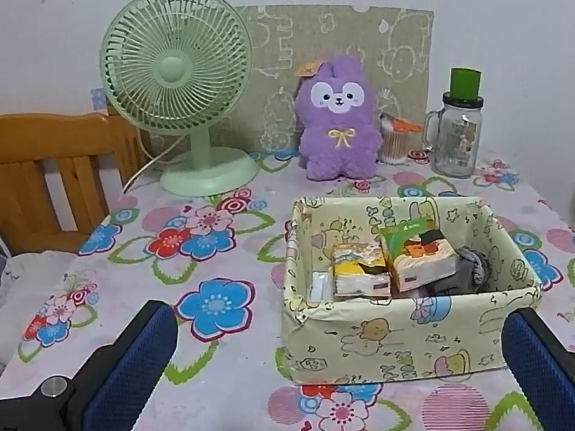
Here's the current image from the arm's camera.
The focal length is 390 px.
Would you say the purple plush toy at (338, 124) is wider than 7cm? Yes
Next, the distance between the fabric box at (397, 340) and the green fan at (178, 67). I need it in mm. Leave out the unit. 412
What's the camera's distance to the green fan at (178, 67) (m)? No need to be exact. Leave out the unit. 0.46
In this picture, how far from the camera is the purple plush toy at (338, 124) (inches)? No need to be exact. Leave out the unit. 25
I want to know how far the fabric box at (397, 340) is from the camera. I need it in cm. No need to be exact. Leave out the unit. 26
